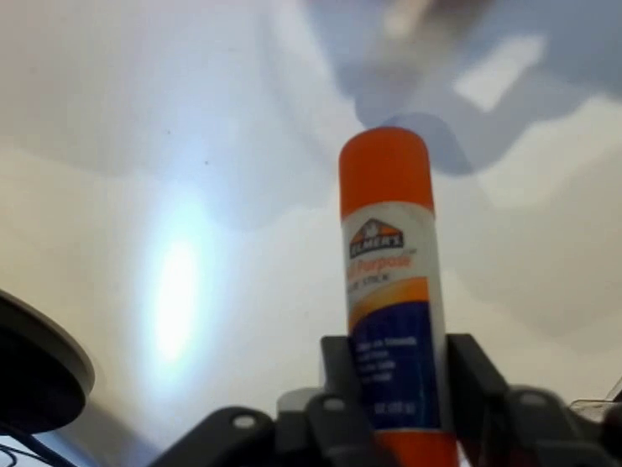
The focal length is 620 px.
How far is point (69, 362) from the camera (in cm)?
32.6
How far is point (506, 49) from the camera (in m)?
0.181
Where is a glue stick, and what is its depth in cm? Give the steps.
Location: (389, 315)
Endpoints: (347, 323), (443, 314)
Size in the image = sqrt((443 - 347)^2 + (323 - 314)^2) = 96 px
Actual size: about 2.5 cm
Depth = focal length * actual size / size in the image = 620 * 2.5 / 96 = 16.1 cm
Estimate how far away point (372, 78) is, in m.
0.190
